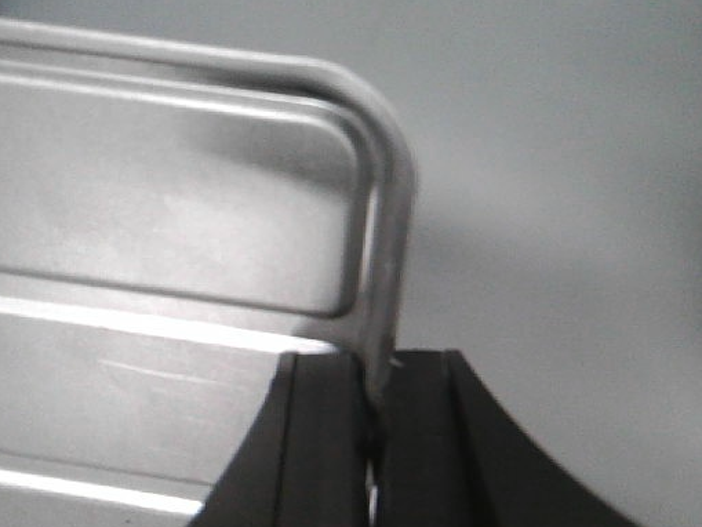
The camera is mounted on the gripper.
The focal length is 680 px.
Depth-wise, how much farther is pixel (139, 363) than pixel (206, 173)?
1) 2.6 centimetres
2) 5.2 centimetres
1)

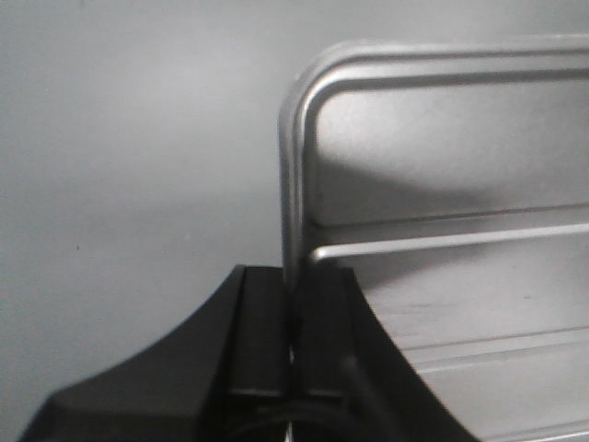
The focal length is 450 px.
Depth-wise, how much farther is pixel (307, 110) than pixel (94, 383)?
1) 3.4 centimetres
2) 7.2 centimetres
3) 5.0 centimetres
3)

